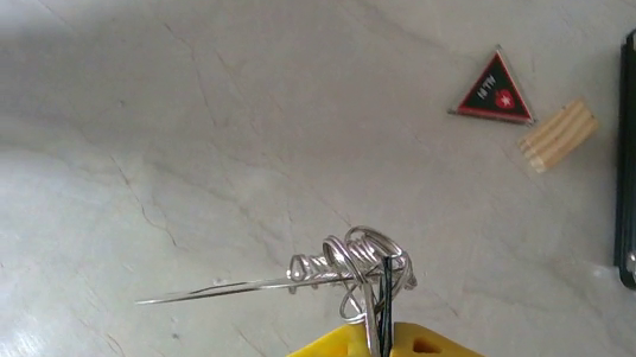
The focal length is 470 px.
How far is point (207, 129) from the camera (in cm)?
31.8
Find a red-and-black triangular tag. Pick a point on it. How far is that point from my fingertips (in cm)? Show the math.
Where the fingertips would meet: at (381, 354), depth ≈ 9.3 cm
Red-and-black triangular tag: at (493, 94), depth ≈ 35.1 cm
Forward = object depth - fingertip depth = 35.1 - 9.3 = 25.8 cm
Right of the fingertips ≈ 8.8 cm
Down from the fingertips ≈ -9.9 cm
Distance = sqrt(forward^2 + right^2 + down^2) = sqrt(25.8^2 + 8.8^2 + (-9.9)^2) = 29.0 cm
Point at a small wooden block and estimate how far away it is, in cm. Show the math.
Location: (558, 135)
Edge pixels: (525, 159), (591, 112)
Size in pixels = sqrt((591 - 525)^2 + (159 - 112)^2) = 81 px
Physical size ≈ 6.4 cm
Depth = focal length * physical size / size in pixels = 470 * 6.4 / 81 = 37.1 cm
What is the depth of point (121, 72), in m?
0.315
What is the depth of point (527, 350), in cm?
32.8
